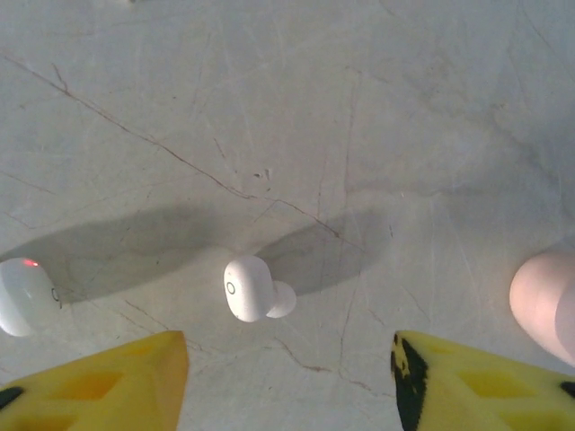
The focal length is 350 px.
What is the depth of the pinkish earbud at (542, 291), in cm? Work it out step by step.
Actual size ≈ 4.1 cm
Edges: (542, 253), (542, 347)
Size in pixels = 347 − 253 = 94 px
Depth = focal length × actual size ÷ size in pixels = 350 × 4.1 ÷ 94 = 15.3 cm
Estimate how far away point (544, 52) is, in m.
0.147
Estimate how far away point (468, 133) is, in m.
0.142
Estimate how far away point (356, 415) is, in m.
0.148
